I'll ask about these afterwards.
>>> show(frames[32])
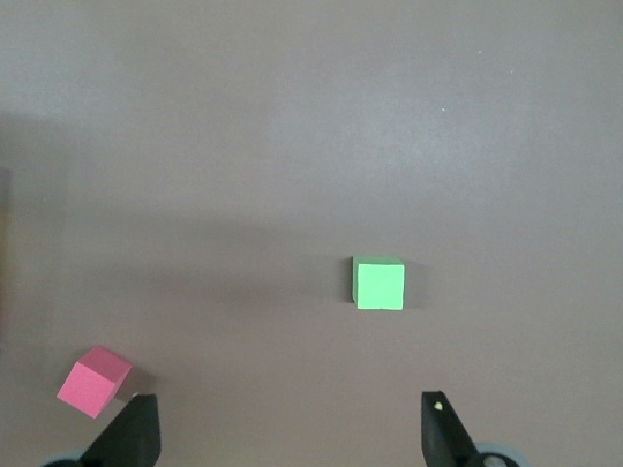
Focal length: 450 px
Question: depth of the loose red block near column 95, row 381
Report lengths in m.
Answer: 0.598

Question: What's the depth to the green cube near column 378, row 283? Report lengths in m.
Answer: 0.567

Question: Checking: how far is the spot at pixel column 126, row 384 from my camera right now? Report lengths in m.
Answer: 0.659

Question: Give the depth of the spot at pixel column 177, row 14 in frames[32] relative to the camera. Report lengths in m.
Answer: 0.584

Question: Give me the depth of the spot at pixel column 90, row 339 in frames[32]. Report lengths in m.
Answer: 0.650

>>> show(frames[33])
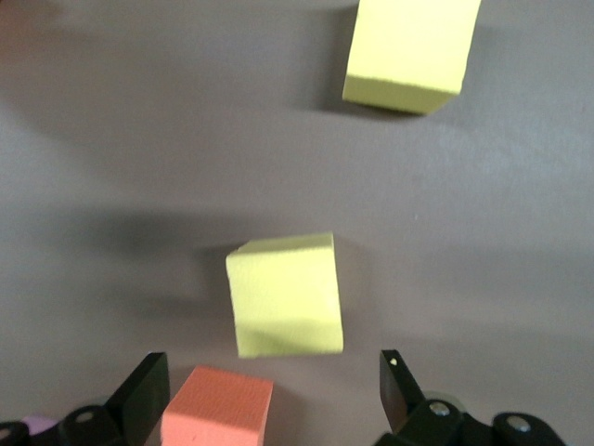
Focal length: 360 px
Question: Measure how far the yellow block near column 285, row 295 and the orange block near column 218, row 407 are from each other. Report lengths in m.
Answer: 0.093

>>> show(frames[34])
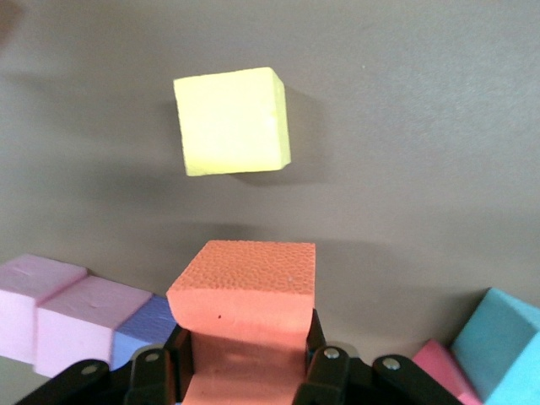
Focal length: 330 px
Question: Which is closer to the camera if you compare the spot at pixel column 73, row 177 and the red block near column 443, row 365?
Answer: red block near column 443, row 365

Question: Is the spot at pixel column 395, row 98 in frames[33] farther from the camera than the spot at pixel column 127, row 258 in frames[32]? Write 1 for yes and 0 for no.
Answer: 0

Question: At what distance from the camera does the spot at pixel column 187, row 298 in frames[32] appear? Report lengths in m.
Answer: 0.638

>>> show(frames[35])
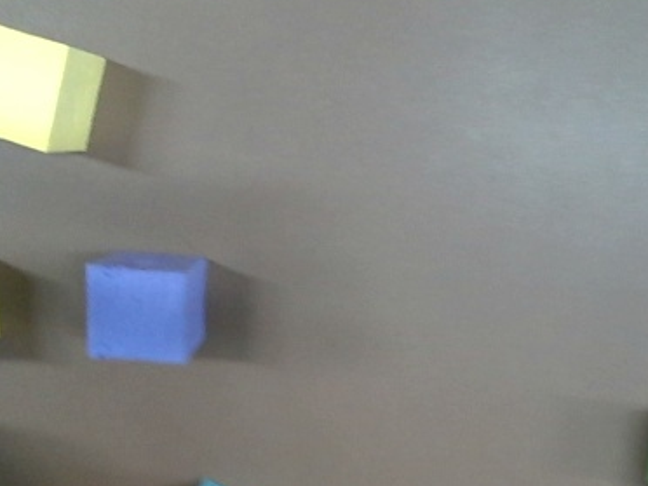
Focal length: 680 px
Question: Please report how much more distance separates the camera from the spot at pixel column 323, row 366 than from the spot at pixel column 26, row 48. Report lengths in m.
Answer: 0.076

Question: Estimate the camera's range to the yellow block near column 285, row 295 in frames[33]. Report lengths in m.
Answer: 0.194

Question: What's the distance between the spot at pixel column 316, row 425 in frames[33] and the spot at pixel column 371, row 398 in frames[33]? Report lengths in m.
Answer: 0.046

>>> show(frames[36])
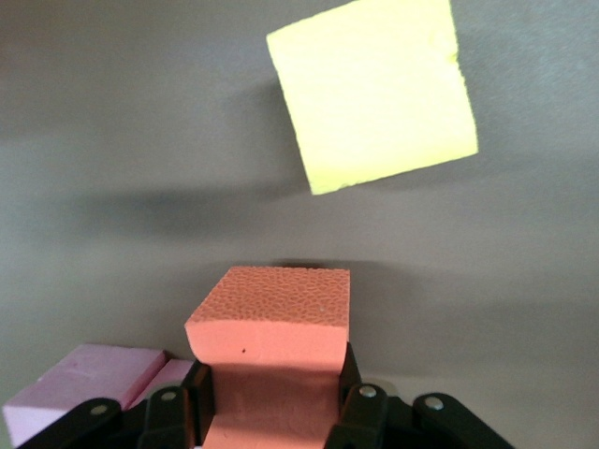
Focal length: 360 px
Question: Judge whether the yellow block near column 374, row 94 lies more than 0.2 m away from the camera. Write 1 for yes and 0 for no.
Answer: 0

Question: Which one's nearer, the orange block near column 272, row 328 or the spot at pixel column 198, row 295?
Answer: orange block near column 272, row 328

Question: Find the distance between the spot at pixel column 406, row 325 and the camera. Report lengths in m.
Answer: 0.206

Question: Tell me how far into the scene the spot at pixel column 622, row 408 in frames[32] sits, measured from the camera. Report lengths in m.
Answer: 0.641

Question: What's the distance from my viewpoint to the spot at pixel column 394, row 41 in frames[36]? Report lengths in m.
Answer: 0.116

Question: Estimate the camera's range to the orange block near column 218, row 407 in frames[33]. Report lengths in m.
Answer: 0.225

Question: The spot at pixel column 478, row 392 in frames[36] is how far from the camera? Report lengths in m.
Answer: 0.209

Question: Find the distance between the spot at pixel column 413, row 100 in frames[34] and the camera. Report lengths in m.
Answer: 0.231

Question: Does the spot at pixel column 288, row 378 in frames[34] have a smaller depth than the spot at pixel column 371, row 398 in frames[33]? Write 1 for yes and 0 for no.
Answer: 1

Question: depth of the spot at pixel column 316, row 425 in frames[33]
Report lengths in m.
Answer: 0.265

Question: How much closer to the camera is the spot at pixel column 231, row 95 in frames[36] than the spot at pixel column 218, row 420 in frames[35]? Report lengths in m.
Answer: 0.296

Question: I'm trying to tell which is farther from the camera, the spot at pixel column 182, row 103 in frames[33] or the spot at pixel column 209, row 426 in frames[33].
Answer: spot at pixel column 182, row 103 in frames[33]

